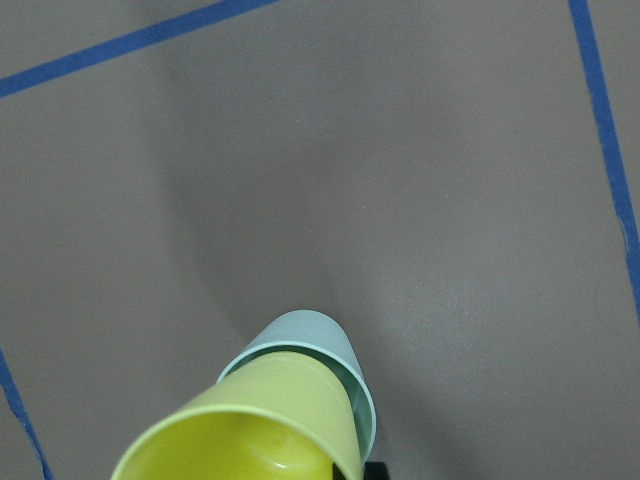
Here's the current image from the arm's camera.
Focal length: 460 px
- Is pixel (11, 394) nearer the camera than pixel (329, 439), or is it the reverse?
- Pixel (329, 439).
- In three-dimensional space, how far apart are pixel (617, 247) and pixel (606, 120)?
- 75 millimeters.
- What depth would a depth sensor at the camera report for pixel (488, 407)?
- 294 millimeters.
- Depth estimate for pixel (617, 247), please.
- 275 millimeters.
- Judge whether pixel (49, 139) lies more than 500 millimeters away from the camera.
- No.
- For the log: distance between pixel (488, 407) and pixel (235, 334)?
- 168 millimeters.
